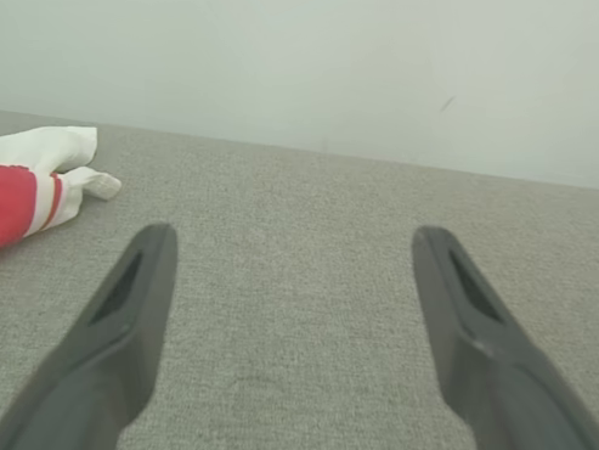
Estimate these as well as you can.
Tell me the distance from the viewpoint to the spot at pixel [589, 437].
Roughly 0.068 m
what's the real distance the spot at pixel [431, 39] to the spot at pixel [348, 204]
Roughly 0.306 m
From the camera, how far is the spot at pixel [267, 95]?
Roughly 0.614 m
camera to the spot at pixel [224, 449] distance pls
Roughly 0.208 m
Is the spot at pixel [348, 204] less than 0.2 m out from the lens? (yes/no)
No
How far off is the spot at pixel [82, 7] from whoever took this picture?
Roughly 0.553 m
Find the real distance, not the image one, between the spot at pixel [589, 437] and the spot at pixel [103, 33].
Roughly 0.587 m
